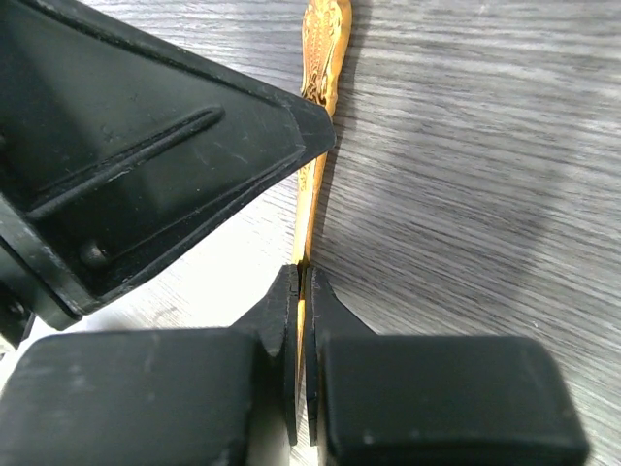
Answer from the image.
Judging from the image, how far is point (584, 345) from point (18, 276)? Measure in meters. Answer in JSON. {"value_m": 0.130}
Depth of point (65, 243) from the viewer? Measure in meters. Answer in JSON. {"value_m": 0.079}
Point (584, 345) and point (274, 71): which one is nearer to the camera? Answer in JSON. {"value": "point (584, 345)"}
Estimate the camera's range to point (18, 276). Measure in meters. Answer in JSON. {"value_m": 0.071}
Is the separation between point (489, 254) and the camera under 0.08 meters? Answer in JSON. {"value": false}
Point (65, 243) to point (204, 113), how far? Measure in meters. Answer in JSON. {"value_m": 0.043}
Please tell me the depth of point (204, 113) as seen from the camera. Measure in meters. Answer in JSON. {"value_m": 0.093}
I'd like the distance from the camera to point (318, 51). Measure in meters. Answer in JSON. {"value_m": 0.118}
